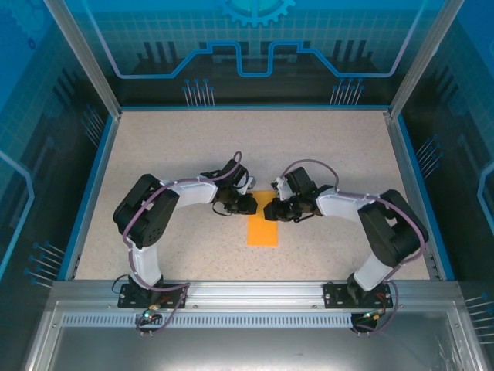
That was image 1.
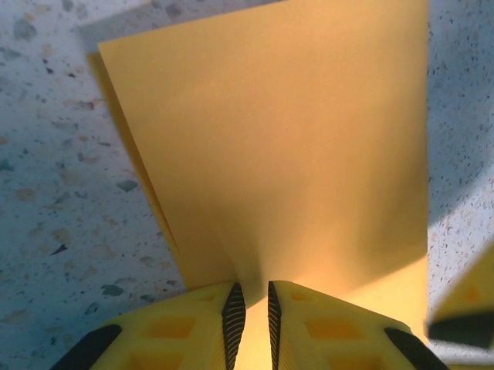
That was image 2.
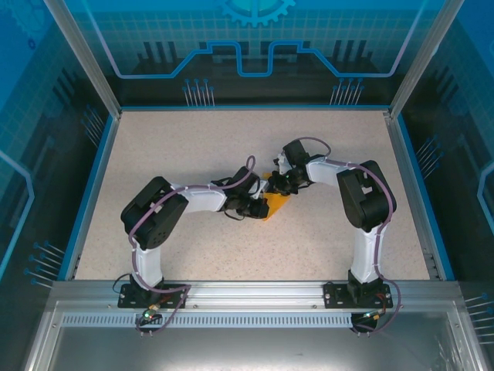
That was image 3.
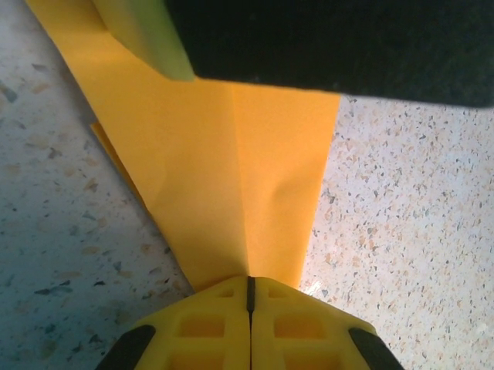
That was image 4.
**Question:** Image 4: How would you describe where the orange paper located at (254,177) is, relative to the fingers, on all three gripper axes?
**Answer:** right: 0.0 in, up: 1.3 in and forward: 0.6 in

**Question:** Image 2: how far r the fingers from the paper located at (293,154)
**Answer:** 1.8 in

